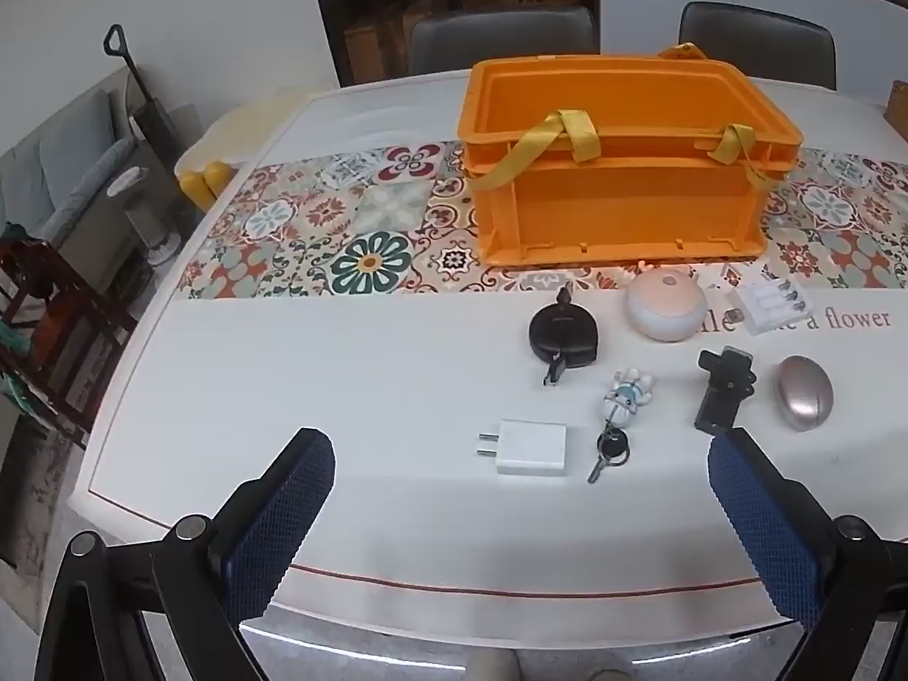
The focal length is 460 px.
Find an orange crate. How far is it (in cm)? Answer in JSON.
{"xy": [651, 196], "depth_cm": 38.4}
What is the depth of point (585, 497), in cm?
29.2
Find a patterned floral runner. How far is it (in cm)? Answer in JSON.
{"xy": [380, 219], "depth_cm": 50.9}
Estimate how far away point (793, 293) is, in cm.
38.1
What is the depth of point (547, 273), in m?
0.434
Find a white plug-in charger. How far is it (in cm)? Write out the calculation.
Location: (528, 446)
Edges: (521, 475), (523, 421)
Apparent span = sqrt((523 - 521)^2 + (475 - 421)^2) = 54 px
Real span: about 3.8 cm
Depth = focal length * real span / apparent span = 460 * 3.8 / 54 = 32.4 cm
